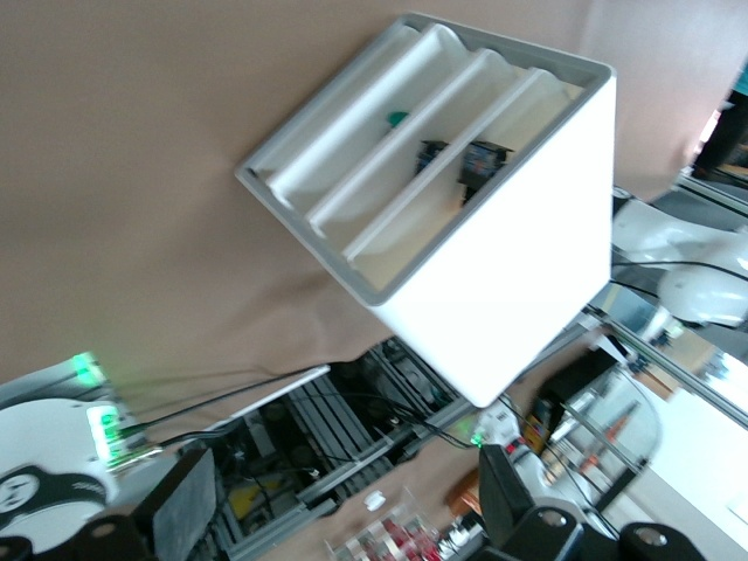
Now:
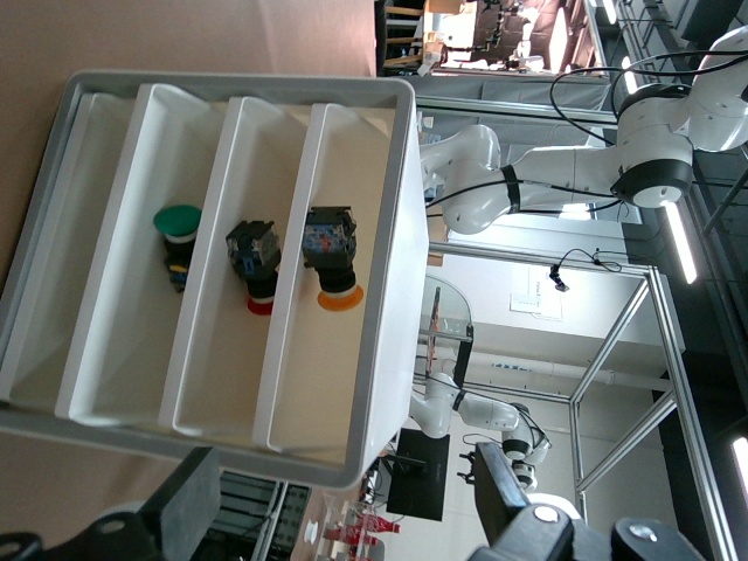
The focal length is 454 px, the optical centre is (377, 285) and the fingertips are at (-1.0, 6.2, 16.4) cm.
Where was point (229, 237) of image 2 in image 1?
[423, 142]
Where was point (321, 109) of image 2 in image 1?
[534, 71]
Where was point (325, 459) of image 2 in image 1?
[373, 283]
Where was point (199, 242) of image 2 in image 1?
[394, 130]
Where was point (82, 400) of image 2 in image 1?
[283, 187]
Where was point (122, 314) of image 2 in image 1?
[332, 160]
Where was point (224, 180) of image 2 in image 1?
[441, 98]
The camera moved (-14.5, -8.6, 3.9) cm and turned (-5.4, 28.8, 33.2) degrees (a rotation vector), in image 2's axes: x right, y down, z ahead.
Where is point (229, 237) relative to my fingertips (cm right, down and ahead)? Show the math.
Match in image 1: (423, 142)
Lens distortion: small
Without the rotation = (423, 142) rotated by (5.4, -28.8, -33.2) degrees = (75, 143)
Disparity in x = 75 - 229 = -154 px
Pixels from centre = 75 - 377 = -302 px
Depth = (focal length * move right - pixels from centre * move ahead) / disparity = (454 * (-14.5) - (-302) * 3.9) / (-154) = (-6583 - (-1177.8)) / (-154) = -5405.2 / (-154) = 35.1 cm
Right of the camera = (x - centre x) * depth / focal length = (229 - 377) * 35.1 / 454 = -11.4 cm
Down from the camera = (y - centre y) * depth / focal length = (237 - 285) * 35.1 / 454 = -3.7 cm
From the fingertips = (right, down, depth) - fingertips = (-11.4, -3.7, 35.1) - (-1.0, 6.2, 16.4) = (-10.4, -9.9, 18.7) cm
Would the fingertips close on that exact spot? no
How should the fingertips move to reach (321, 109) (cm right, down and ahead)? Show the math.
Match in image 1: (534, 71)
Lens distortion: small
Without the rotation = (534, 71) rotated by (5.4, -28.8, -33.2) degrees = (146, 23)
Disparity in x = 146 - 321 = -175 px
Pixels from centre = 146 - 377 = -231 px
Depth = (focal length * move right - pixels from centre * move ahead) / disparity = (454 * (-14.5) - (-231) * 3.9) / (-175) = (-6583 - (-900.9)) / (-175) = -5682.1 / (-175) = 32.5 cm
Right of the camera = (x - centre x) * depth / focal length = (321 - 377) * 32.5 / 454 = -4.0 cm
Down from the camera = (y - centre y) * depth / focal length = (109 - 285) * 32.5 / 454 = -12.6 cm
From the fingertips = (right, down, depth) - fingertips = (-4.0, -12.6, 32.5) - (-1.0, 6.2, 16.4) = (-3.0, -18.8, 16.1) cm
Would the fingertips close on that exact spot? no
